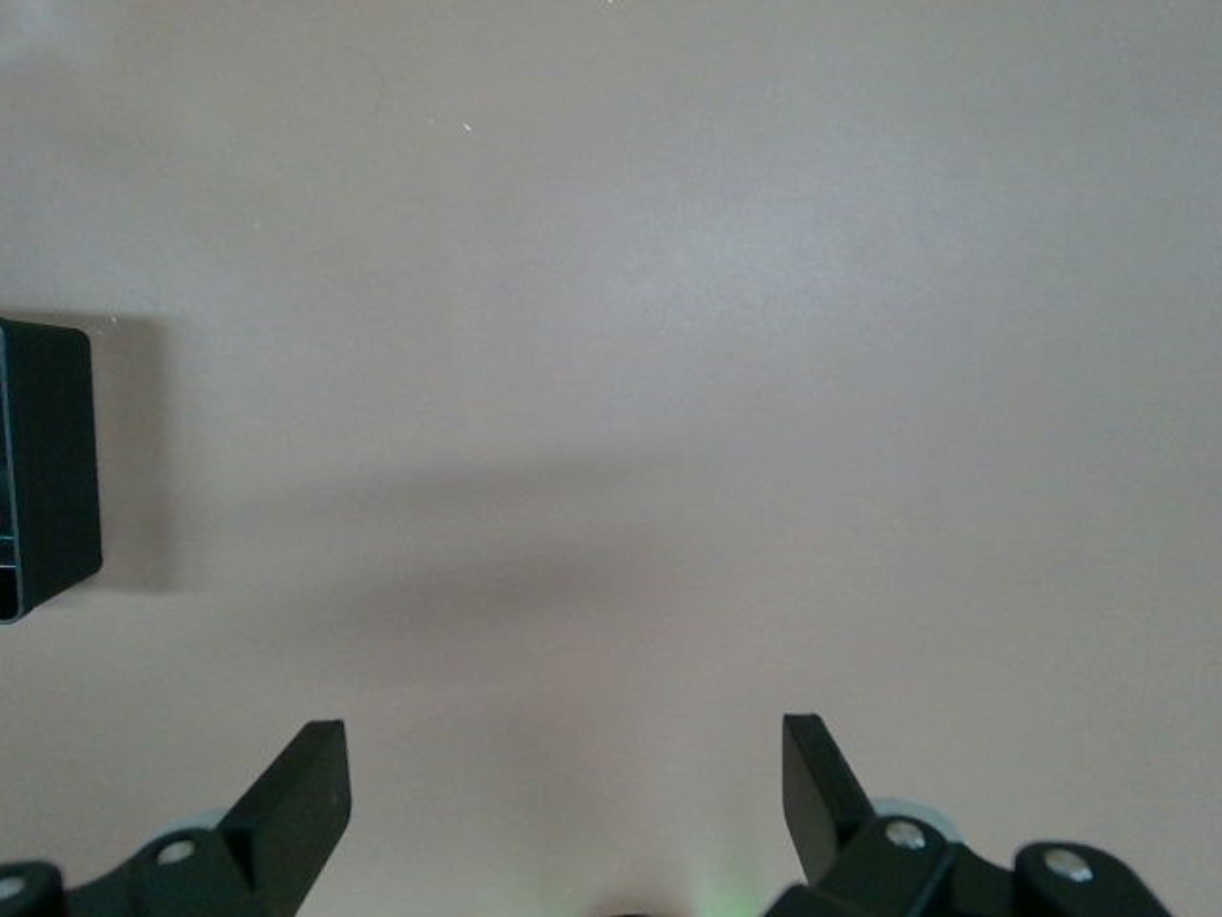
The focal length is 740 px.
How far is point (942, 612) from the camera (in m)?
0.65
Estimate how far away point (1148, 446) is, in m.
0.62
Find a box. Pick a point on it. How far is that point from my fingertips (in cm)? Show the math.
Where the fingertips would meet: pixel (567, 730), depth ≈ 16.4 cm
Box: pixel (44, 470), depth ≈ 58.4 cm
Ahead = object depth - fingertip depth = 58.4 - 16.4 = 42.0 cm
Right of the fingertips ≈ -44.5 cm
Down from the fingertips ≈ -5.2 cm
Total distance = √(ahead² + right² + down²) = √(42.0² + (-44.5)² + (-5.2)²) = 61.4 cm
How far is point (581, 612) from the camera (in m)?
0.67
